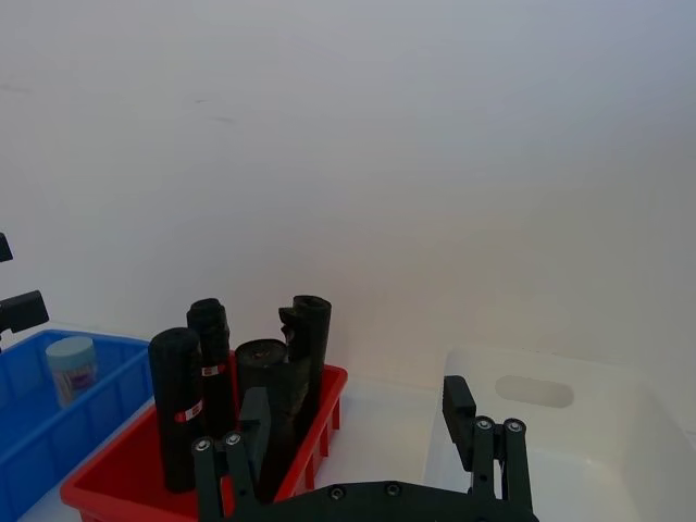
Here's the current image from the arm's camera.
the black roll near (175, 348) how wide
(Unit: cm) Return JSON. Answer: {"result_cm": 3.8}
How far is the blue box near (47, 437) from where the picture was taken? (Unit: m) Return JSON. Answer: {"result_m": 0.406}
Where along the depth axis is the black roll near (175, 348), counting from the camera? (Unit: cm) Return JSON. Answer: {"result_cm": 37.1}
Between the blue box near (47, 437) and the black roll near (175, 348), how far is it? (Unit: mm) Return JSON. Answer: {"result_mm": 170}
